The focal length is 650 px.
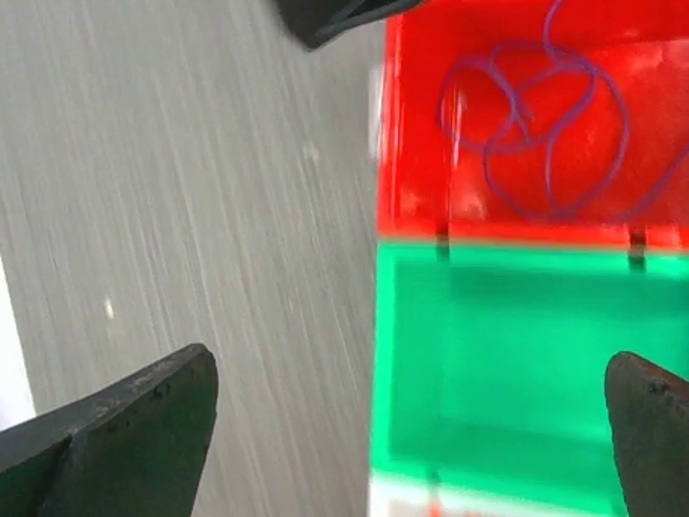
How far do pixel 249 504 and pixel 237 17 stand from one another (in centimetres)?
33.6

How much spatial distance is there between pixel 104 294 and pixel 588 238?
381 mm

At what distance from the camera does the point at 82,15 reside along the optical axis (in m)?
0.518

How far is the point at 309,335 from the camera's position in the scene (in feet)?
1.429

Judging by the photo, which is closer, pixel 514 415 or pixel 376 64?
pixel 514 415

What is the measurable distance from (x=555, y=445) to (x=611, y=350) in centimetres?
6.1

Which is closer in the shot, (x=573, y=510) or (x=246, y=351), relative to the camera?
(x=573, y=510)

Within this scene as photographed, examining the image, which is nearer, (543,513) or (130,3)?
(543,513)

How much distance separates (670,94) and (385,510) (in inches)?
10.18

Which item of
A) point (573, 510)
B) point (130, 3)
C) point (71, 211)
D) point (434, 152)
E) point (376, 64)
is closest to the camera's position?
point (573, 510)

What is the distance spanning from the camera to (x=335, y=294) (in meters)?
0.425

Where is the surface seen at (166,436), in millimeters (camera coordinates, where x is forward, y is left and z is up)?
(123, 32, -33)

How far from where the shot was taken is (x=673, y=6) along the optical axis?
279 mm

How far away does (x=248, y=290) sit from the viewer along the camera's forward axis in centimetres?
45.7

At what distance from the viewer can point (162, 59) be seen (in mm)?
483

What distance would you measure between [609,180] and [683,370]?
108mm

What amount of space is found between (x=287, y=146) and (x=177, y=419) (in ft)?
1.069

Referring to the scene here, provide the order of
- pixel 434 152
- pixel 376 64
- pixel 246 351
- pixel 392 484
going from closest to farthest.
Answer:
1. pixel 392 484
2. pixel 434 152
3. pixel 376 64
4. pixel 246 351

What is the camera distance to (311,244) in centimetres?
43.2

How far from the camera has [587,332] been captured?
34.8cm

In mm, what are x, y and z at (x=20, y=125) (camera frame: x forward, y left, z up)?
(555, 257, 106)

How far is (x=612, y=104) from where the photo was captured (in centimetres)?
33.4

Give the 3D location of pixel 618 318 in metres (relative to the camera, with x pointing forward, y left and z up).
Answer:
(0.340, -0.150, -0.033)
